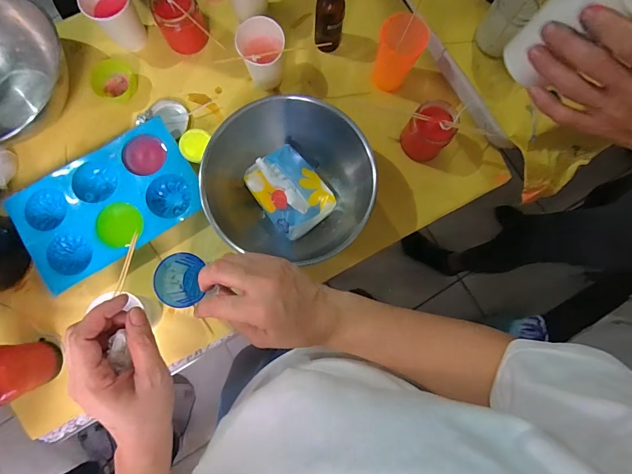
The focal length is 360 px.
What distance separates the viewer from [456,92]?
577mm

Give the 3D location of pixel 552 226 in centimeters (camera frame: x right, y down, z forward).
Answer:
(52.9, -2.4, 80.8)

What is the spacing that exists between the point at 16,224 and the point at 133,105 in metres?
0.248

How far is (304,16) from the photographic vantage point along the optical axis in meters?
0.599

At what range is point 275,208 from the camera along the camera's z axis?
0.532 m

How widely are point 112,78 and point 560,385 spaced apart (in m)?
0.693

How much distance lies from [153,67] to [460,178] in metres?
0.528

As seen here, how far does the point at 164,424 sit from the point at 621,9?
1.510ft

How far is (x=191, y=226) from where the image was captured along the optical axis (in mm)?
566

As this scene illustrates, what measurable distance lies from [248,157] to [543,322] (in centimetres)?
94.9

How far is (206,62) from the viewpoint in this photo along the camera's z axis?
58.7 cm

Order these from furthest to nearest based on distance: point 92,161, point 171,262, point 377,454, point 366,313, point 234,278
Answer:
1. point 92,161
2. point 171,262
3. point 366,313
4. point 234,278
5. point 377,454

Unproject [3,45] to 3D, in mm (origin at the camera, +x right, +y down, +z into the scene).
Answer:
(-476, -291, 544)

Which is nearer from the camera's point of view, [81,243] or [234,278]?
[234,278]

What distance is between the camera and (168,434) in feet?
1.029

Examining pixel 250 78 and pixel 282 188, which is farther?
pixel 250 78

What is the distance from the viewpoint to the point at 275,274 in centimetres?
31.5

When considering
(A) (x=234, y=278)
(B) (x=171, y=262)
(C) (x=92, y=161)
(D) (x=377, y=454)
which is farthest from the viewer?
(C) (x=92, y=161)

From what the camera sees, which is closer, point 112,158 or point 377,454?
point 377,454

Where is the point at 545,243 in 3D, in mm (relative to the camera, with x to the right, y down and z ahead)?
(526, 14, 826)

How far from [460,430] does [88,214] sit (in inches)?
22.41

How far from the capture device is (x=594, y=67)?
0.257m

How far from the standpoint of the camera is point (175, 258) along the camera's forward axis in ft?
1.590
